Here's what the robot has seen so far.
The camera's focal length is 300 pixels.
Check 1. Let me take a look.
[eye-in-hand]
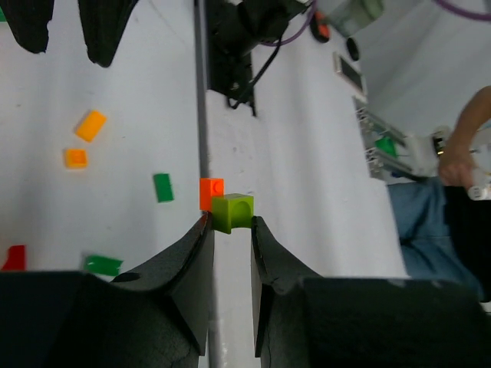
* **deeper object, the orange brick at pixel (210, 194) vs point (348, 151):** point (348, 151)
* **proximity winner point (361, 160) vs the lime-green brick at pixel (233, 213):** the lime-green brick at pixel (233, 213)
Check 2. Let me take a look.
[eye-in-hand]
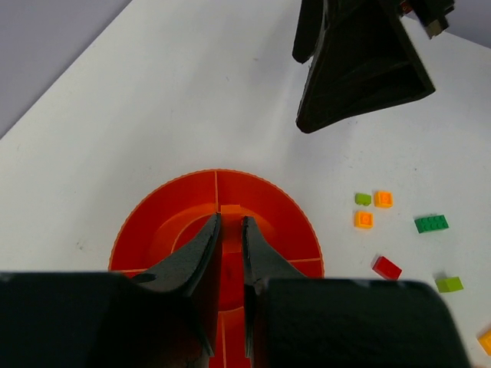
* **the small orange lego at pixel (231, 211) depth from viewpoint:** 15 cm
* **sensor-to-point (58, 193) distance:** 31 cm
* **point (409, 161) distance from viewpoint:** 37 cm
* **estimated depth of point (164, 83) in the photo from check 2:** 38 cm
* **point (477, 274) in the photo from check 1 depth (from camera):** 79 cm
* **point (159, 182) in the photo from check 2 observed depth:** 33 cm
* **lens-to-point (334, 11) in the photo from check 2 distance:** 13 cm
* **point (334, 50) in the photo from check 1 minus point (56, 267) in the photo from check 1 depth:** 57 cm
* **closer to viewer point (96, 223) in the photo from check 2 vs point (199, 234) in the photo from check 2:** point (199, 234) in the photo from check 2
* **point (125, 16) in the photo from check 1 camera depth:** 13 cm
